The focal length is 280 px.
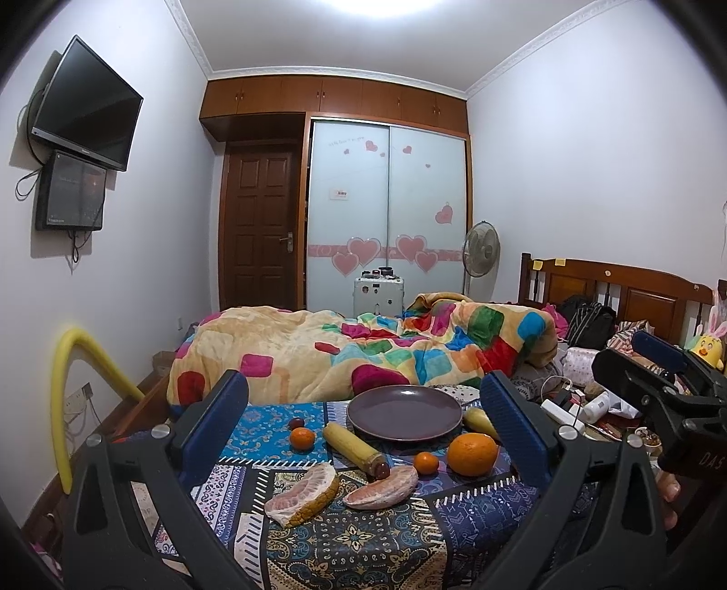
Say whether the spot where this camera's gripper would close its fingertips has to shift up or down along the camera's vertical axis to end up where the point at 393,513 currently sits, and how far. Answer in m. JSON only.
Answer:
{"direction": "down", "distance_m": 0.207}

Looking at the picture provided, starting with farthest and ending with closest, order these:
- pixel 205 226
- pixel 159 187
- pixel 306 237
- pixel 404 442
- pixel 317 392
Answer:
pixel 205 226
pixel 306 237
pixel 159 187
pixel 317 392
pixel 404 442

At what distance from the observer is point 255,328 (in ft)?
2.847

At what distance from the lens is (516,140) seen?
65.78 inches

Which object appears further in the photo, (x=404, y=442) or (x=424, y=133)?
(x=424, y=133)

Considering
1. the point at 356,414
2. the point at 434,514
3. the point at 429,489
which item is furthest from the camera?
the point at 356,414

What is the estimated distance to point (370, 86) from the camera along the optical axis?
80.98 inches

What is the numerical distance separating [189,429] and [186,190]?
250.7 cm

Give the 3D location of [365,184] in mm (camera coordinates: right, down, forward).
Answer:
(5, -917, 2248)

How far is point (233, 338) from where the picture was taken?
2.617ft

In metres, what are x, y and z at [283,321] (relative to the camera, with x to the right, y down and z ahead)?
(-0.322, 0.115, 1.075)

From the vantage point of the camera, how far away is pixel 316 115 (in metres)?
2.026

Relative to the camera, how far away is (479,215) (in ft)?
7.587

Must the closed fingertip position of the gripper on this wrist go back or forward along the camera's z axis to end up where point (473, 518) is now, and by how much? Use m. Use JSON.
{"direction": "forward", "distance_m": 0.080}

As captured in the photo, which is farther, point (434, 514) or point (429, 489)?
point (429, 489)

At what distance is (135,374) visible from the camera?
3.859 ft

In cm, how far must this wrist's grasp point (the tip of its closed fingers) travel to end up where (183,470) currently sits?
9.3

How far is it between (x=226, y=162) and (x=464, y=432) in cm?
315.6

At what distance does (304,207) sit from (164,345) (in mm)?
1530

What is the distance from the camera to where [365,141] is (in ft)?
7.179

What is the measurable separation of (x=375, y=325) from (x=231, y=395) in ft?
3.902

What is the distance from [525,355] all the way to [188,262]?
250.0 cm

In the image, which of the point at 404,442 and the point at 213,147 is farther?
the point at 213,147

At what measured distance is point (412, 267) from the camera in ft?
7.892

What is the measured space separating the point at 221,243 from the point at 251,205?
0.502 metres

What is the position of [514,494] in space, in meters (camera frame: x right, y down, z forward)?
(0.180, 0.242, 0.233)

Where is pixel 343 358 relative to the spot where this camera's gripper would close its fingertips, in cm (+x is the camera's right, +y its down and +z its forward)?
(-5.5, 14.1, 60.0)
